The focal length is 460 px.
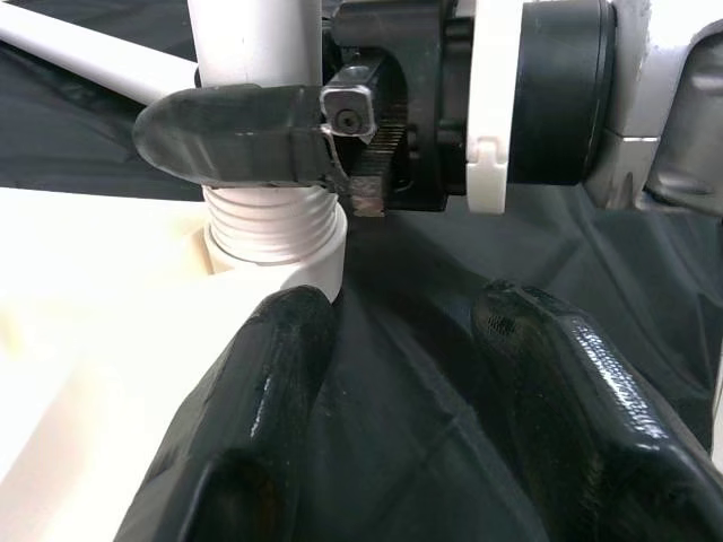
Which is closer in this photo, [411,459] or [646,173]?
[646,173]

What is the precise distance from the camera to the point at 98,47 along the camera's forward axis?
9.35 inches

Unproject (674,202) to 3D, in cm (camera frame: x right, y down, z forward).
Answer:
(6.7, -1.4, 9.8)

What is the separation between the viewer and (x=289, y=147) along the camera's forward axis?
0.10 meters

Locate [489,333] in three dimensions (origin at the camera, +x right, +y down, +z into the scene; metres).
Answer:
(0.025, 0.013, 0.093)

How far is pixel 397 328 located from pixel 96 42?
21.9 cm

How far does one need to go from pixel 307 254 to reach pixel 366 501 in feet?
0.24

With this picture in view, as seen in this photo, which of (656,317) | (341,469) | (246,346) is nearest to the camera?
(246,346)

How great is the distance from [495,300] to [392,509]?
0.07m

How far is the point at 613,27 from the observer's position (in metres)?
0.09

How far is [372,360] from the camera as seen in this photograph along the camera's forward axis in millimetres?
160

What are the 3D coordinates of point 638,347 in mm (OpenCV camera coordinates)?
(106, 30, 177)

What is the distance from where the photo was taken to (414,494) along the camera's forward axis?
0.13 meters

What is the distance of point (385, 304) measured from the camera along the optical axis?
17.8 cm

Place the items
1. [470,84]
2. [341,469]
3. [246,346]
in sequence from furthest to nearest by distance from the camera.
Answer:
[341,469], [470,84], [246,346]

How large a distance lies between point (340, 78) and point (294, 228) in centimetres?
5.3

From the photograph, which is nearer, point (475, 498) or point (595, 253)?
point (475, 498)

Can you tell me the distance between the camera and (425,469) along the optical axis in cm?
13.5

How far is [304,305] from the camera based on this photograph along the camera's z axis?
0.09 m

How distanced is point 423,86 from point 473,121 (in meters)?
0.01

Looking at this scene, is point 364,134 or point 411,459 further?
point 411,459

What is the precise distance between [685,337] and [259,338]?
0.18m

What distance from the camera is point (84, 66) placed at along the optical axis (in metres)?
0.24
